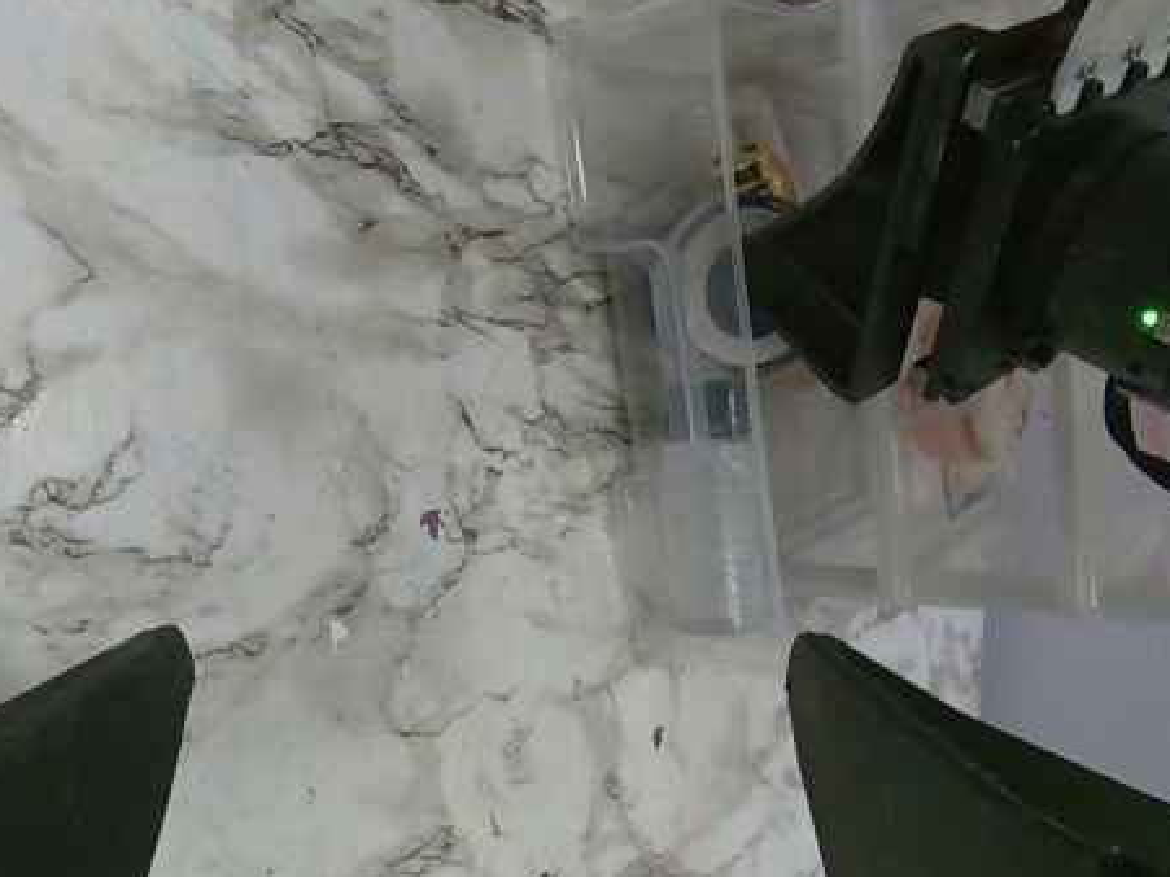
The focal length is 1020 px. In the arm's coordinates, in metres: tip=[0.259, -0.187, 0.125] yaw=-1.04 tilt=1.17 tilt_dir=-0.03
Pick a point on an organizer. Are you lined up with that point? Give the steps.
Organizer: pixel (712, 543)
Spot straight below the gripper: (93, 621)
Offset right in the image ≈ 0.213 m
Offset up in the image ≈ 0.017 m
Image right, in the arm's axes = (cos(yaw), sin(yaw)) = (cos(-1.04), sin(-1.04)) = (0.506, -0.862)
Image up, in the arm's axes = (-sin(yaw), cos(yaw)) = (0.862, 0.506)
Move = offset right × image right + offset up × image up = 0.213 × (0.506, -0.862) + 0.017 × (0.862, 0.506) = (0.122, -0.175) m
Goal = tip + move = (0.259, -0.187) + (0.122, -0.175) = (0.381, -0.362) m
Length of the move = √(0.122² + (-0.175)²) = 0.213 m
Lined up (within 0.02 m)? 0.213 ≥ 0.02, so no
